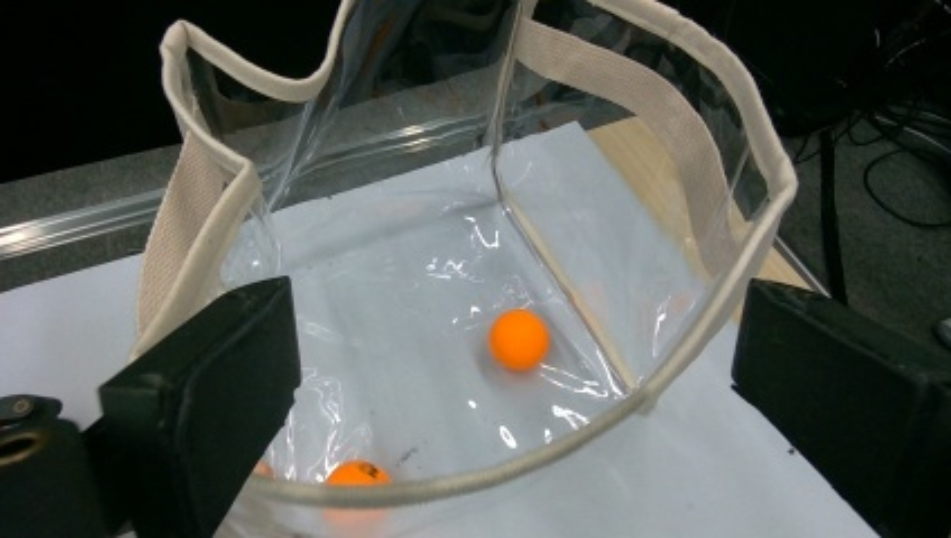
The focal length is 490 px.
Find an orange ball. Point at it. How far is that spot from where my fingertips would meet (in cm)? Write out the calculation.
Where the fingertips would meet: pixel (513, 296), depth ≈ 11.2 cm
Orange ball: pixel (519, 330), depth ≈ 32.7 cm
Ahead = object depth - fingertip depth = 32.7 - 11.2 = 21.5 cm
Right of the fingertips ≈ 2.1 cm
Down from the fingertips ≈ 3.5 cm
Distance = sqrt(ahead^2 + right^2 + down^2) = sqrt(21.5^2 + 2.1^2 + 3.5^2) = 21.9 cm
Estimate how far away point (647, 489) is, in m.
0.301
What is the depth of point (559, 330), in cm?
35.6
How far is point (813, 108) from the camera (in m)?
1.336
